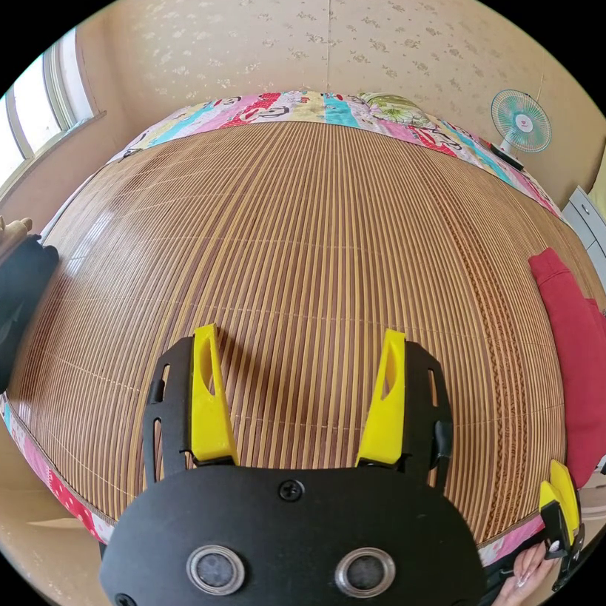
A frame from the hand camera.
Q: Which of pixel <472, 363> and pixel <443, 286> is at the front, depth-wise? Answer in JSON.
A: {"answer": "pixel <472, 363>"}
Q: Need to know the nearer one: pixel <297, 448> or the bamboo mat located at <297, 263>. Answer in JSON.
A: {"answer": "pixel <297, 448>"}
